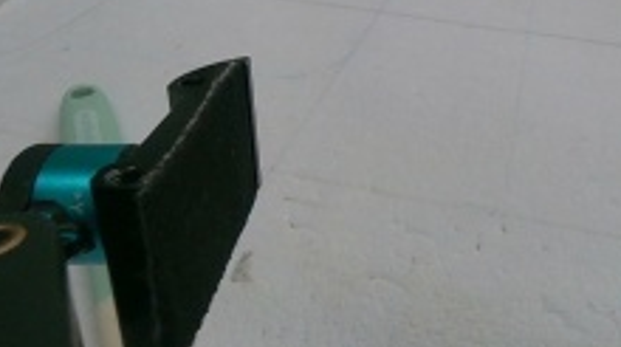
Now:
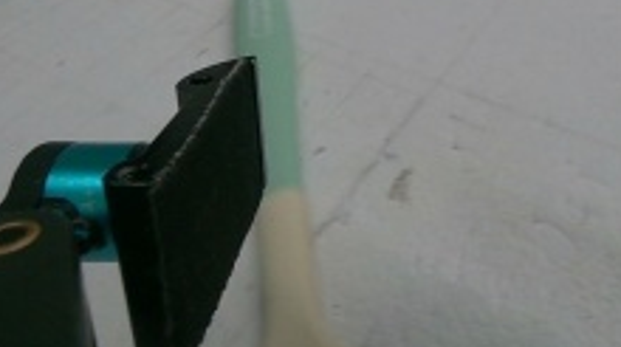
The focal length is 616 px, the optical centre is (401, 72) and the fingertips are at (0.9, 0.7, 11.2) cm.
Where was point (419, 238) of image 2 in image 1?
[263, 312]
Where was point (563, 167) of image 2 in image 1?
[391, 227]
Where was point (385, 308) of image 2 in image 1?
out of view
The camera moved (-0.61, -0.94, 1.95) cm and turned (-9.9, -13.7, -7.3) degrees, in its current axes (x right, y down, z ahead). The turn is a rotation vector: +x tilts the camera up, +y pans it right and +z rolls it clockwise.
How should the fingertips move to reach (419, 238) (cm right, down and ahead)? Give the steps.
In image 1: (263, 312)
Lens distortion: small
Corrected for the turn = (263, 312) rotated by (9.9, 13.7, 7.3) degrees = (395, 182)
Disparity in y = 182 - 238 = -56 px
Pixels from centre = 182 - 72 = 110 px
Depth = (focal length * move down - pixels from centre * move ahead) / disparity = (616 * (-0.94) - 110 * 1.95) / (-56) = (-579.04 - 214.5) / (-56) = -793.54 / (-56) = 14.2 cm
Right of the camera = (x - centre x) * depth / focal length = (419 - 401) * 14.2 / 616 = 0.4 cm
Down from the camera = (y - centre y) * depth / focal length = (238 - 72) * 14.2 / 616 = 3.8 cm
From the fingertips = (right, down, depth) - fingertips = (0.4, 3.8, 14.2) - (0.9, 0.7, 11.2) = (-0.5, 3.1, 3.0) cm
Is that point where the fingertips would close? no
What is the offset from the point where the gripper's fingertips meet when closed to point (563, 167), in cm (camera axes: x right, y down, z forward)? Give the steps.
In image 1: (391, 227)
Lens distortion: small
Corrected for the turn = (391, 227) rotated by (9.9, 13.7, 7.3) degrees = (526, 126)
Disparity in y = 126 - 167 = -41 px
Pixels from centre = 126 - 72 = 54 px
Depth = (focal length * move down - pixels from centre * move ahead) / disparity = (616 * (-0.94) - 54 * 1.95) / (-41) = (-579.04 - 105.3) / (-41) = -684.34 / (-41) = 16.7 cm
Right of the camera = (x - centre x) * depth / focal length = (563 - 401) * 16.7 / 616 = 4.4 cm
Down from the camera = (y - centre y) * depth / focal length = (167 - 72) * 16.7 / 616 = 2.6 cm
From the fingertips = (right, down, depth) - fingertips = (4.4, 2.6, 16.7) - (0.9, 0.7, 11.2) = (3.5, 1.9, 5.5) cm
Is that point where the fingertips would close? no
